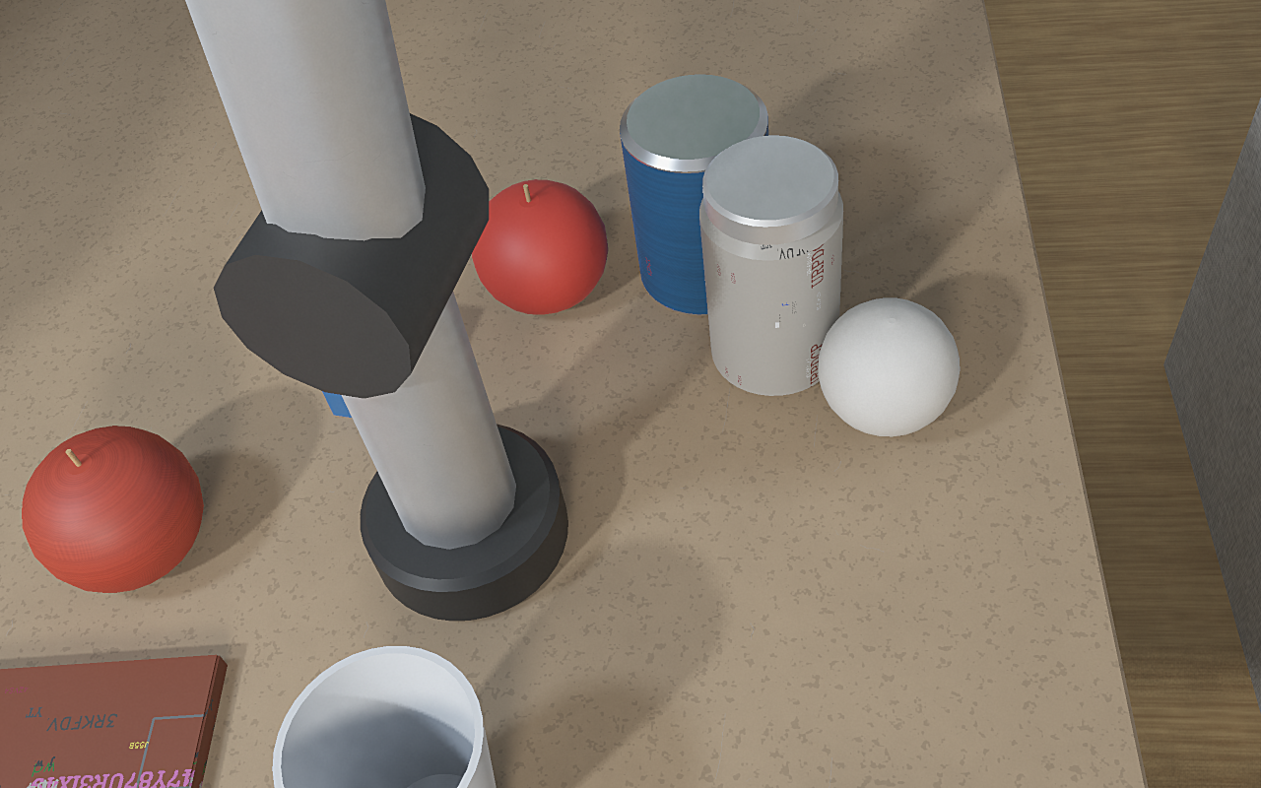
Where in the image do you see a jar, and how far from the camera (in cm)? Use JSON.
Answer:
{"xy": [771, 261], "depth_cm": 53.5}

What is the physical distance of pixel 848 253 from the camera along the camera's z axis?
26.57 inches

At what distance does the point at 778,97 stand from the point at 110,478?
1.511 feet

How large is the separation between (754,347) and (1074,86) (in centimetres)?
150.0

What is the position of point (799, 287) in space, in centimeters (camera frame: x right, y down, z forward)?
(7.7, -4.9, 55.0)

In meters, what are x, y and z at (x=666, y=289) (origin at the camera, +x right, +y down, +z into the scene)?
(0.019, -0.056, 0.646)

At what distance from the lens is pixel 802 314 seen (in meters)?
0.566

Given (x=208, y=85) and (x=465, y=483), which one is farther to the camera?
(x=208, y=85)

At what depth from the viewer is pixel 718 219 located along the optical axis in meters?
0.535

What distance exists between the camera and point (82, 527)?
0.534 meters

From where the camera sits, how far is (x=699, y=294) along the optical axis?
2.097 ft

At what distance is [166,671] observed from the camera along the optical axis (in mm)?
544

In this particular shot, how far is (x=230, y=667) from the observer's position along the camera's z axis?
0.553 metres

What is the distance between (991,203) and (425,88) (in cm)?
38.3

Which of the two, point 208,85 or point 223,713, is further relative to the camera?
point 208,85

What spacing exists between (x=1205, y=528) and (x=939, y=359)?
975mm

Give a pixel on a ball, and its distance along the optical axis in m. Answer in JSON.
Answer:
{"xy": [889, 366], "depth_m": 0.546}

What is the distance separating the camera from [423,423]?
18.48 inches

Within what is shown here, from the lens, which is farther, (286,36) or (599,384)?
(599,384)
